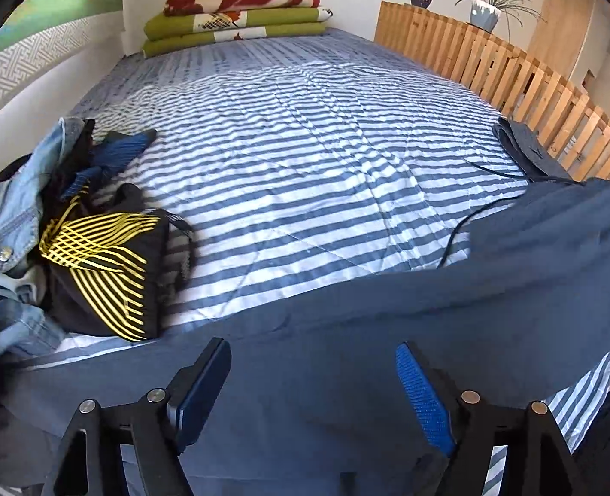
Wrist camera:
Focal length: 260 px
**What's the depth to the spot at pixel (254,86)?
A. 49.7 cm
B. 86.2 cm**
A.

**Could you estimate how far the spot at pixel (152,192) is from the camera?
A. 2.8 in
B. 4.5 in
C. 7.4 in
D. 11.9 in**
D.

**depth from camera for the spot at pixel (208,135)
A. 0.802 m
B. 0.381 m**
B.

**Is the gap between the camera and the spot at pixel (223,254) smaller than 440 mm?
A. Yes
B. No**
A.

